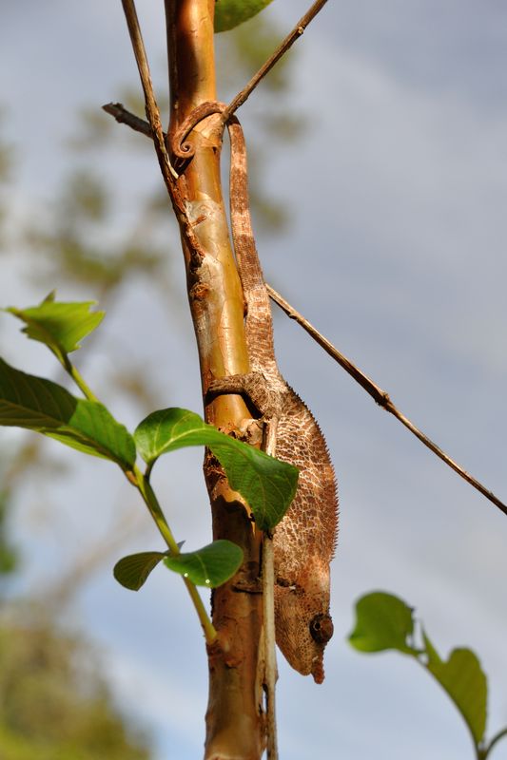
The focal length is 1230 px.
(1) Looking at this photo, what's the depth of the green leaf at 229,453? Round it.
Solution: Approximately 20in
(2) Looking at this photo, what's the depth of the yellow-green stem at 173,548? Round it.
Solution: Approximately 19in
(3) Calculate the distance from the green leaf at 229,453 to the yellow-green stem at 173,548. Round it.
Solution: Approximately 2in
